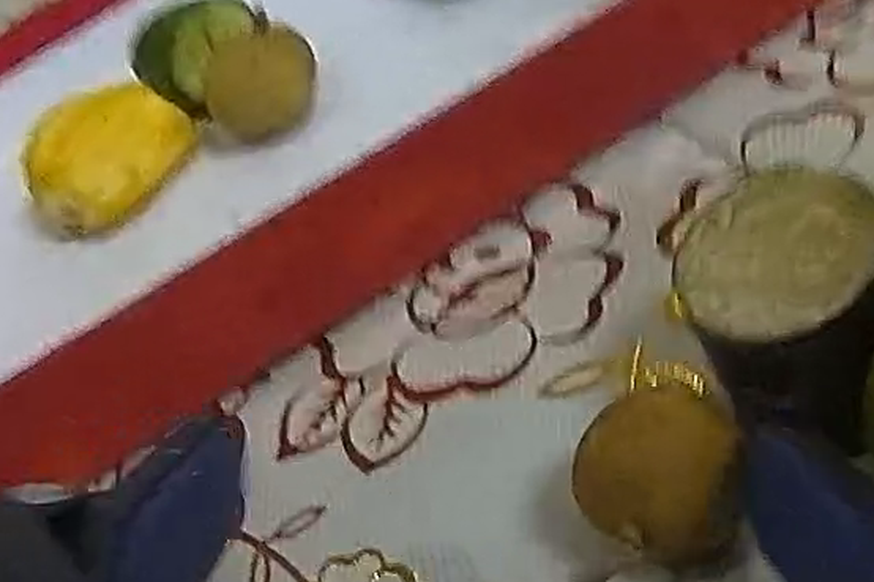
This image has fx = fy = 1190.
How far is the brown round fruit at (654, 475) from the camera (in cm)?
17.5
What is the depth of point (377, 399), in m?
0.220
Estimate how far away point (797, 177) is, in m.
0.178
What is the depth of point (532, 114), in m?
0.239
